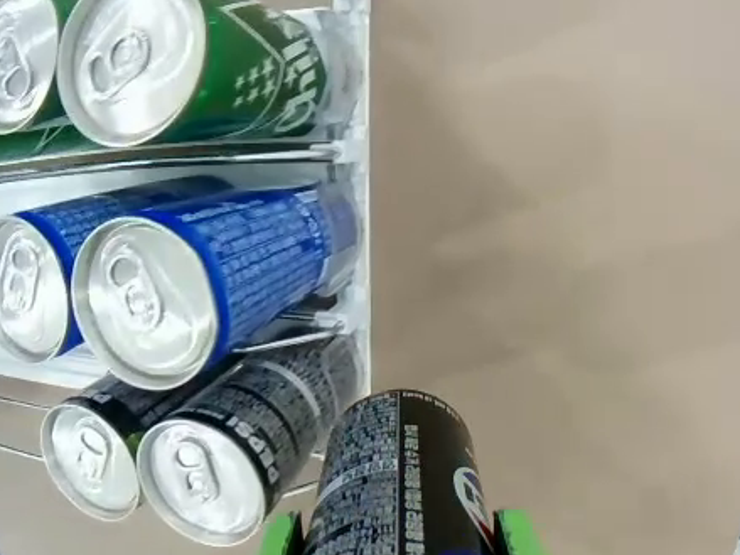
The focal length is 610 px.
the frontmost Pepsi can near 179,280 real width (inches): 1.9
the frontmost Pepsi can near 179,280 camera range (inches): 6.3
